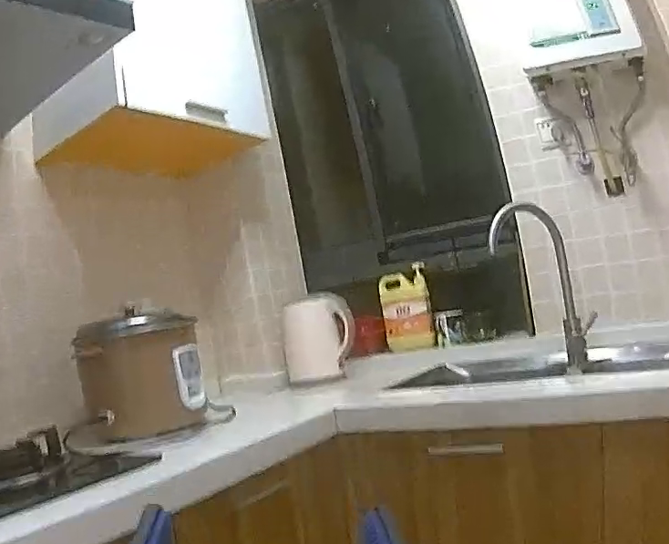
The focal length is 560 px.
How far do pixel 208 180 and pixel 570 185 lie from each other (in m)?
1.032

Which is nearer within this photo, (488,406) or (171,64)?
(488,406)

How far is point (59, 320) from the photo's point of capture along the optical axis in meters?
1.216

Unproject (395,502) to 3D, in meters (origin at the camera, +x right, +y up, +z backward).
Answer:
(0.125, -0.441, -1.019)

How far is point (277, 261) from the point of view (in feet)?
5.599

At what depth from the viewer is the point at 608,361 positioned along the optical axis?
1.144 meters

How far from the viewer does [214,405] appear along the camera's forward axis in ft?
4.234

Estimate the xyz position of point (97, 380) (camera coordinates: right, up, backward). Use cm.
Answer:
(-46.3, -20.2, -101.6)

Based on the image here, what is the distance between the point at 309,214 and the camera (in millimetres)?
1864

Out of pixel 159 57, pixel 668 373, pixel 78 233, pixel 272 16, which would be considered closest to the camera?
pixel 668 373

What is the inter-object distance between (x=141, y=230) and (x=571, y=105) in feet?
3.971

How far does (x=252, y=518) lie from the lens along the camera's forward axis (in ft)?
2.730

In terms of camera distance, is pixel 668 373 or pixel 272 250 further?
pixel 272 250

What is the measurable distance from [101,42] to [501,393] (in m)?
0.971

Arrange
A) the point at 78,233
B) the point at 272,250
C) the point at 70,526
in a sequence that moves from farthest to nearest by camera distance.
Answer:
the point at 272,250, the point at 78,233, the point at 70,526

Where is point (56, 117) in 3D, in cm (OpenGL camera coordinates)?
(-63.9, 39.9, -119.2)

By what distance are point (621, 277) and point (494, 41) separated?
73.0cm

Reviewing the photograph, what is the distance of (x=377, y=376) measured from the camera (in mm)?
1396

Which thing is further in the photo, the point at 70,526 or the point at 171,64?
the point at 171,64

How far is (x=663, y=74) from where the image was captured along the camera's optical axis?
1232 millimetres

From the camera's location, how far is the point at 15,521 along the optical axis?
532 mm

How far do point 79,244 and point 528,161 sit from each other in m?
1.187

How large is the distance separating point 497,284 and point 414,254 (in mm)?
268
